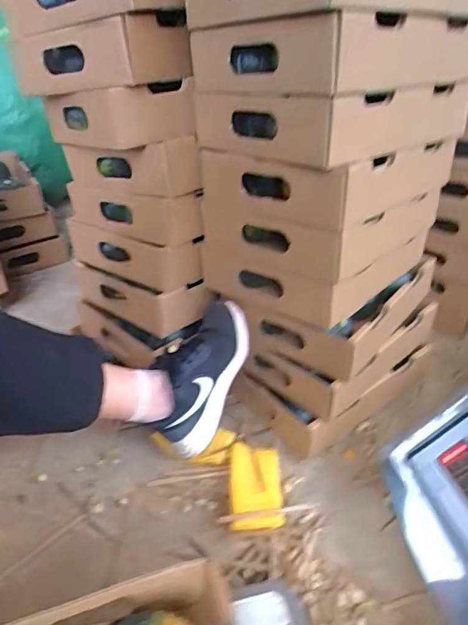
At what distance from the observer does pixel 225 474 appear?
66.5cm

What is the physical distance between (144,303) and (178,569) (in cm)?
36.7

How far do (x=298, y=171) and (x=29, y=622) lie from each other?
1.588 ft

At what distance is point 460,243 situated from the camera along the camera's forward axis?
85.9cm

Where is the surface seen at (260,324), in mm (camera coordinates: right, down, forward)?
(39, 18, 687)

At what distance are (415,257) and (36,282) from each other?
2.699ft

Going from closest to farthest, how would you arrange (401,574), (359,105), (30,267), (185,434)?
(359,105), (401,574), (185,434), (30,267)

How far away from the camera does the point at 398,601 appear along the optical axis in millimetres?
533

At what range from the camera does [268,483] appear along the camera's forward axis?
626 millimetres

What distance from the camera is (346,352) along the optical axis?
601 millimetres

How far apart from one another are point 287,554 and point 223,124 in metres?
0.531

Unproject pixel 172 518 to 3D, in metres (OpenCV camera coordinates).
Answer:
(-0.081, 0.271, 0.619)

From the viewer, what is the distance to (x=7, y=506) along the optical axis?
2.056 feet

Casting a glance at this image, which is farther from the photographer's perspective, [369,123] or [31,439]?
[31,439]

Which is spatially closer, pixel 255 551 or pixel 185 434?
pixel 255 551

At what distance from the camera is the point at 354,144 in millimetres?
495

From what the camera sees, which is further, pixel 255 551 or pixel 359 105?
pixel 255 551

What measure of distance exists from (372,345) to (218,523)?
31.2 centimetres

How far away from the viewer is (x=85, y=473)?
2.199ft

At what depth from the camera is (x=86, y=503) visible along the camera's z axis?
0.627 metres

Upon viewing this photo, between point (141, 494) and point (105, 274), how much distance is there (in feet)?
1.081

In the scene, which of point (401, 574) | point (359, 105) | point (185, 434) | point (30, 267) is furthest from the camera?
point (30, 267)

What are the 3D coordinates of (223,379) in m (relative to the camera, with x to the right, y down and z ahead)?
(-0.016, 0.097, 0.684)
